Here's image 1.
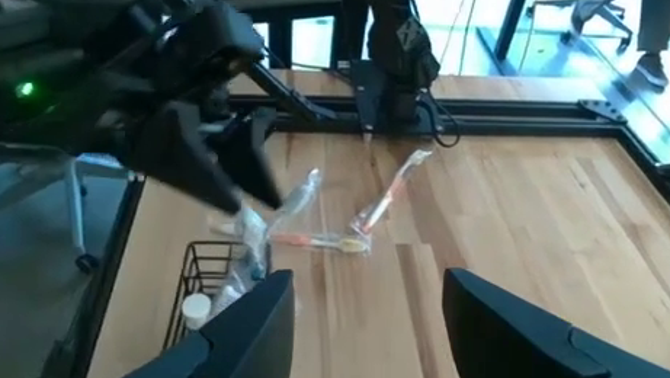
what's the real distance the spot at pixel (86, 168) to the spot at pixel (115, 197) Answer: 0.20 metres.
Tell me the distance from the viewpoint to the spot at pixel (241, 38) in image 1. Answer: 0.33 metres.
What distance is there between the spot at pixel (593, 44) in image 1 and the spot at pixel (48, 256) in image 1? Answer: 3.21 metres.
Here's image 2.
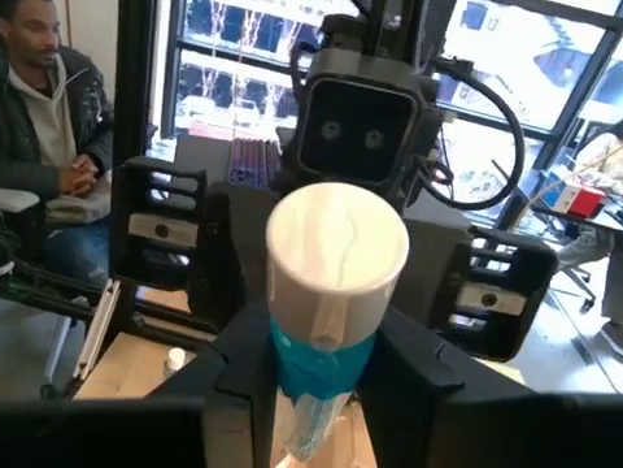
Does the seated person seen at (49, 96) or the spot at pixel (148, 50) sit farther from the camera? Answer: The seated person seen at (49, 96).
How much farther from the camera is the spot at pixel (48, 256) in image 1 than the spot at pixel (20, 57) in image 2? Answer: 0.34 metres.
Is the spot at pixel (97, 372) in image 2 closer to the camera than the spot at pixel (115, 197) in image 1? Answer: Yes.
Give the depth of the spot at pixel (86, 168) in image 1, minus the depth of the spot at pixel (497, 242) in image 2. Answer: 1.38 metres.
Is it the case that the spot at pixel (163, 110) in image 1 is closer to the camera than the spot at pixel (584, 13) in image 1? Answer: Yes.
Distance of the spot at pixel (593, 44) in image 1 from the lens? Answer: 3.02 metres.
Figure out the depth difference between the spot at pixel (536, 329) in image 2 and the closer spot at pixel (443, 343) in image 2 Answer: 2.64 metres.
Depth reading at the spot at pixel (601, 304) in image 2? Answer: 2.87 metres.
